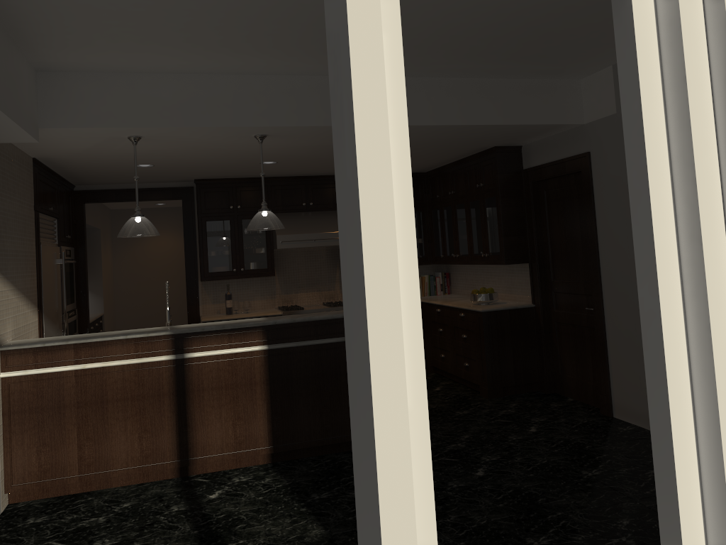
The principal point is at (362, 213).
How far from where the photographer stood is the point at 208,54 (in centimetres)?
431

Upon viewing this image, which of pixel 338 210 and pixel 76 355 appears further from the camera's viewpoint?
pixel 76 355

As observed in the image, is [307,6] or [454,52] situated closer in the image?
[307,6]

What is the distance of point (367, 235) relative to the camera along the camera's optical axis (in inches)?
42.7

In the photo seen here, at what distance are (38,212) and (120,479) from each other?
2.50 metres

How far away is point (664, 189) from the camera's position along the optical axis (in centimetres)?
136

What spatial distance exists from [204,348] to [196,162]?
237 cm

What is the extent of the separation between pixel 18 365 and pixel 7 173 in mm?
1433

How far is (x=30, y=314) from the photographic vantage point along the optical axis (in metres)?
5.20

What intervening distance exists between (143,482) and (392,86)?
14.3 ft

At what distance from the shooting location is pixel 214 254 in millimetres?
7685

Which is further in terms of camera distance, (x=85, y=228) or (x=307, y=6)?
(x=85, y=228)

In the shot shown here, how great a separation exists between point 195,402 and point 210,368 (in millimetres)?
264

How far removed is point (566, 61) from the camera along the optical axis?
5.05m

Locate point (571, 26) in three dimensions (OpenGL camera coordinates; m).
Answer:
(1.41, 1.26, -4.23)

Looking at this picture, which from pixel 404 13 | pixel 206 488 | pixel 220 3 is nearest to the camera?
pixel 220 3

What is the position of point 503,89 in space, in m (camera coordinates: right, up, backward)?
(1.23, 1.08, -5.45)

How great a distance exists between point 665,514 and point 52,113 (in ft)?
14.5

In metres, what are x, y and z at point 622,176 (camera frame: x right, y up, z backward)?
(2.15, 0.31, -5.20)

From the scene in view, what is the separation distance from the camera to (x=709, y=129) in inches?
52.2

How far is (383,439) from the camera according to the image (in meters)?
1.07

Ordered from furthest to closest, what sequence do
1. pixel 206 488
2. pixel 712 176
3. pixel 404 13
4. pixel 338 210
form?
1. pixel 206 488
2. pixel 404 13
3. pixel 712 176
4. pixel 338 210

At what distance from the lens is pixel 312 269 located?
8.30 metres
